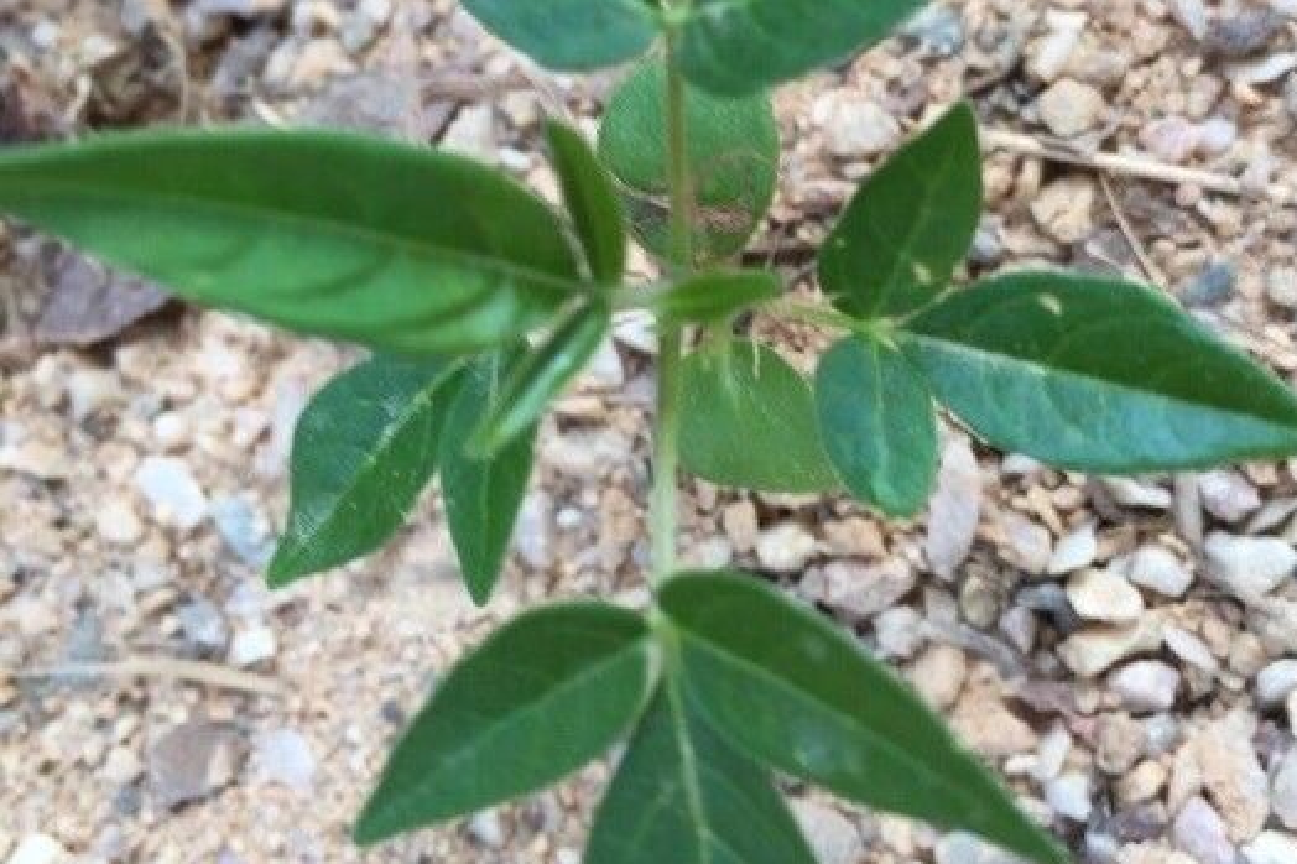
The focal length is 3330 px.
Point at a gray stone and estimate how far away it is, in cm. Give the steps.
Location: (191, 761)
Endpoints: (149, 788), (236, 734)
Span in the image = √((236 - 149)² + (788 - 734)²) = 102 px
True span ≈ 1.1 cm
Depth = focal length · true span / span in the image = 3330 · 1.1 / 102 = 35.9 cm
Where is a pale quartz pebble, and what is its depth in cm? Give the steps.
Location: (954, 508)
Endpoints: (944, 578), (964, 436)
Span in the image = √((964 - 944)² + (578 - 436)²) = 143 px
True span ≈ 1.4 cm
Depth = focal length · true span / span in the image = 3330 · 1.4 / 143 = 32.6 cm
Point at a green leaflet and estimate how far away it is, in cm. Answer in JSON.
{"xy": [1105, 377], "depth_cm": 27.4}
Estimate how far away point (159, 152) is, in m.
0.230
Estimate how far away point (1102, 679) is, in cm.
32.6
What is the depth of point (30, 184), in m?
0.229
